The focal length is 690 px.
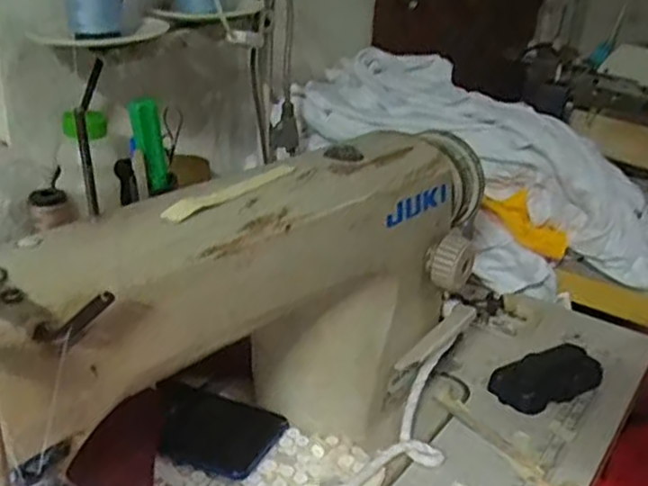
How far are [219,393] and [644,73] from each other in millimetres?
1102

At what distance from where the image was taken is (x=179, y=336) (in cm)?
33.1

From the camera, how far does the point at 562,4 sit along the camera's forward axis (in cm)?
159.7

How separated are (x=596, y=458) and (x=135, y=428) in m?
0.354

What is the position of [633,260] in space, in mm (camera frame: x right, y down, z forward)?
(359, 20, 797)

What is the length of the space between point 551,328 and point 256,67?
0.436 metres

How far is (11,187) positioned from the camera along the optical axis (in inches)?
25.15

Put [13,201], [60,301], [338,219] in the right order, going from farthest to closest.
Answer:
[13,201] > [338,219] > [60,301]

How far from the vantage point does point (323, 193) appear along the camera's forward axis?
419mm

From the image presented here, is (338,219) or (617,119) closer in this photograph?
(338,219)

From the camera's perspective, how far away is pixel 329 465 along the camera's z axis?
19.75 inches

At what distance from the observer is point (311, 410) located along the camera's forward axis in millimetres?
522

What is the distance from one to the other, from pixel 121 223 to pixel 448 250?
28.0 centimetres

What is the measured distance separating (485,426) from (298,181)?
0.275 meters

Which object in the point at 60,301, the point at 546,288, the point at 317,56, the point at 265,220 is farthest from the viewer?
the point at 317,56

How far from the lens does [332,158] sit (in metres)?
0.463

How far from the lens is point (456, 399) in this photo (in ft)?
1.910

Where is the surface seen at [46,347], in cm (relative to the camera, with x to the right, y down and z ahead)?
(-10.8, 4.1, 26.8)

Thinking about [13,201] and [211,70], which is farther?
[211,70]

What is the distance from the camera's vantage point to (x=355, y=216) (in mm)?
442

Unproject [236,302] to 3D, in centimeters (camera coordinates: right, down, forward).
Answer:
(-4.6, 3.1, 35.6)

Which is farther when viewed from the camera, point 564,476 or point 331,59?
point 331,59

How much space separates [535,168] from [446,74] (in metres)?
0.222
